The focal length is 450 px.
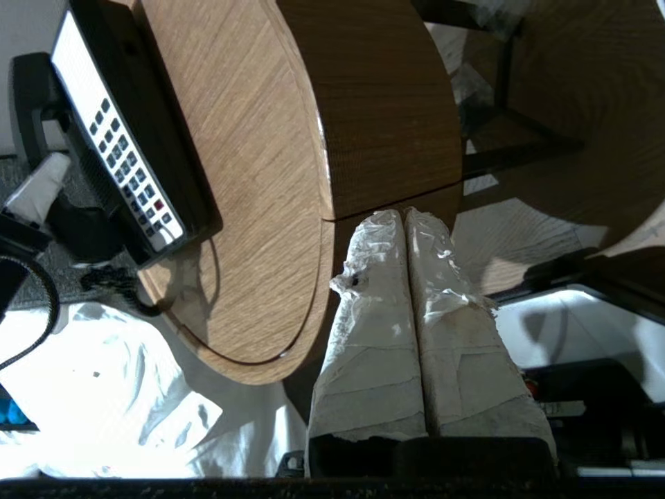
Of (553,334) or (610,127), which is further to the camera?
(610,127)

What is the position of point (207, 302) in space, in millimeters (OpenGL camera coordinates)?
(-126, -53, -456)

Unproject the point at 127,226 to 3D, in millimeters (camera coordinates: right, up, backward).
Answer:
(-198, 22, -442)

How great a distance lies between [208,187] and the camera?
393mm

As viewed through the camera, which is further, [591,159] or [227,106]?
[591,159]

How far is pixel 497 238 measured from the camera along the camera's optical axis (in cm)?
90.2

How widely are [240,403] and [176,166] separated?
0.61m

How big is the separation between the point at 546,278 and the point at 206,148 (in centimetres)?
52.3

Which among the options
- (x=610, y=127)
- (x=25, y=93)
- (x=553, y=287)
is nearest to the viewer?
(x=25, y=93)

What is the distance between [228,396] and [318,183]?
0.69 metres

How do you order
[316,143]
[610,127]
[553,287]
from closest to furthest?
[316,143] < [553,287] < [610,127]

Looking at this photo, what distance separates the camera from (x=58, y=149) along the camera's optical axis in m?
0.43

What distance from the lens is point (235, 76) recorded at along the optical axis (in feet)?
1.05

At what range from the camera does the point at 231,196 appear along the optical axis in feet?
1.21

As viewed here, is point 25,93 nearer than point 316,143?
No

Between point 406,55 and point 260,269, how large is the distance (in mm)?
198

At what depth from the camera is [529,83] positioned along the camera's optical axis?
77.2cm

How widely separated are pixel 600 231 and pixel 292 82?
68.5cm

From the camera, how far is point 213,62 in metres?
0.34

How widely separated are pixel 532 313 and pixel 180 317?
448mm

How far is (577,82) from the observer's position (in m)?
0.71

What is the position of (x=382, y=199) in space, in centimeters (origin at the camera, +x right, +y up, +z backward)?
(3.3, 3.4, -30.4)

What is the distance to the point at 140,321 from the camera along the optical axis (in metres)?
0.80
